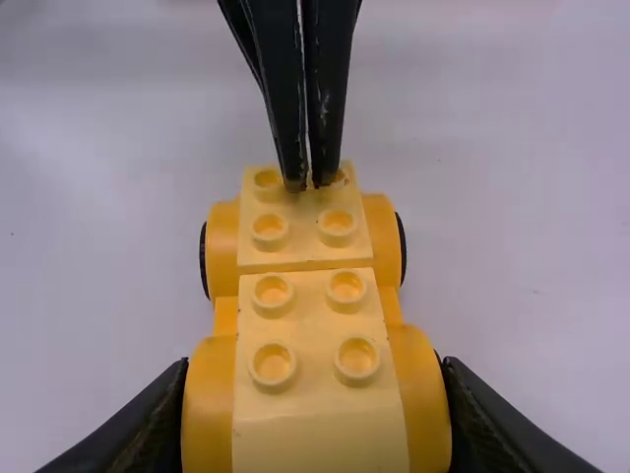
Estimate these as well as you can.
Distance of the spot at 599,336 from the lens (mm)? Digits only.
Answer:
119
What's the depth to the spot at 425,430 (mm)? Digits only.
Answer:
77
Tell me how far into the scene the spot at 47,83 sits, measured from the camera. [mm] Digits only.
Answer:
232
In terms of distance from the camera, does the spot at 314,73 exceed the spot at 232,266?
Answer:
No.
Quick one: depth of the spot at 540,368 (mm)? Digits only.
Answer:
113
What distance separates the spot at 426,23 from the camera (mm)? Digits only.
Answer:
282
